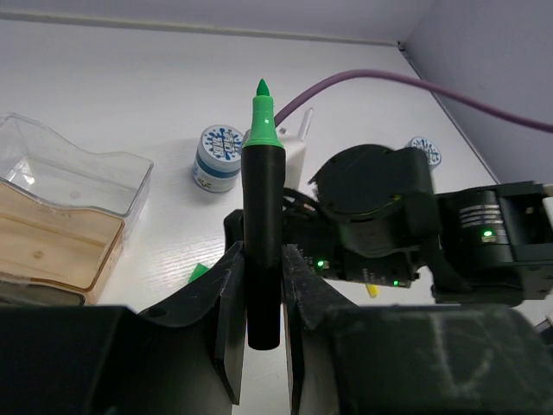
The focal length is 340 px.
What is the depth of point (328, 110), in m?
0.65
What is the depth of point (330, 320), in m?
0.04
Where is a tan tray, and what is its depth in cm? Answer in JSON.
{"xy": [62, 248], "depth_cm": 36.8}
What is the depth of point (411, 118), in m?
0.73
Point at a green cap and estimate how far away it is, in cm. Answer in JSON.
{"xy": [263, 130], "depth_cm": 12.2}
